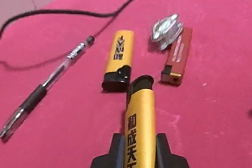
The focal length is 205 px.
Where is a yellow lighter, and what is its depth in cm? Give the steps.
Pixel: (139, 140)
Opposite edges: (124, 138), (156, 138)
Span in the image = 156 - 124 = 32 px
Physical span ≈ 1.9 cm
Distance from the camera = focal length * physical span / span in the image = 205 * 1.9 / 32 = 12.2 cm
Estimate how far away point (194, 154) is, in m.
0.139
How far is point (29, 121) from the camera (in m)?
0.165
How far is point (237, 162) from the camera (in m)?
0.131
